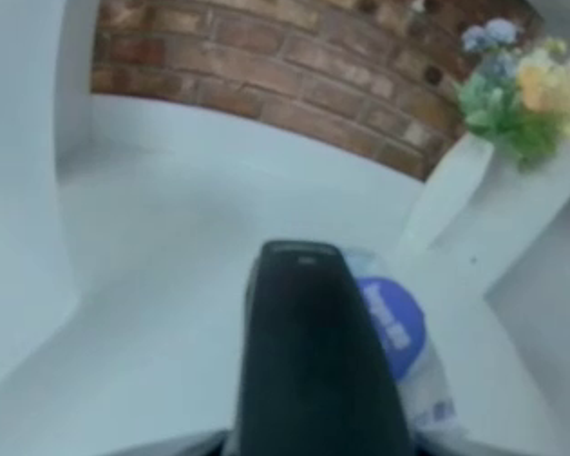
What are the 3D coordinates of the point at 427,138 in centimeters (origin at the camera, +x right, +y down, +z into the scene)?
(30.3, -20.8, 55.7)

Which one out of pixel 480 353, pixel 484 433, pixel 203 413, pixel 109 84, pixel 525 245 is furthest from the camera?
pixel 109 84

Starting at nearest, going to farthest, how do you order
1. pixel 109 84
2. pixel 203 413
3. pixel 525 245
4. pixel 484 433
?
pixel 203 413 → pixel 484 433 → pixel 525 245 → pixel 109 84

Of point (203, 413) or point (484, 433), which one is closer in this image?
point (203, 413)

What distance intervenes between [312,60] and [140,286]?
46.8cm

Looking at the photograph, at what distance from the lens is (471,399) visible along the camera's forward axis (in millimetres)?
203

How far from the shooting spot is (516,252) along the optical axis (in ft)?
1.140

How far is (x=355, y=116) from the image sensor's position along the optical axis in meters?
0.536

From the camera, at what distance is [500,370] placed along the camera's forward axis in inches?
9.85

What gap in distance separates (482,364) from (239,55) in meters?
0.606

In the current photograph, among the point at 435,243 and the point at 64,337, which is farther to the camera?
the point at 435,243

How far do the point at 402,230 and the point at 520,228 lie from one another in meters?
0.202

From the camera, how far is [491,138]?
0.325 meters

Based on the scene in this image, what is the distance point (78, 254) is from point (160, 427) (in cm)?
17.8

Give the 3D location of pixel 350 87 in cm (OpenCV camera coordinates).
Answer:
(11.6, -27.1, 50.6)

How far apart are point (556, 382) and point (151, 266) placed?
2.671 feet

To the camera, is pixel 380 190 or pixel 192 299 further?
pixel 380 190

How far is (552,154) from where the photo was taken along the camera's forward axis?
31.8 cm

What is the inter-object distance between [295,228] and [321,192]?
0.153 meters

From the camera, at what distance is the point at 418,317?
200 millimetres

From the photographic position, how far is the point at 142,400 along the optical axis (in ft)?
0.462

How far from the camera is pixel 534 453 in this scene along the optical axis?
155 millimetres

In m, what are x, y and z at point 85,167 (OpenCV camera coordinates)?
(-0.281, -0.098, 0.360)
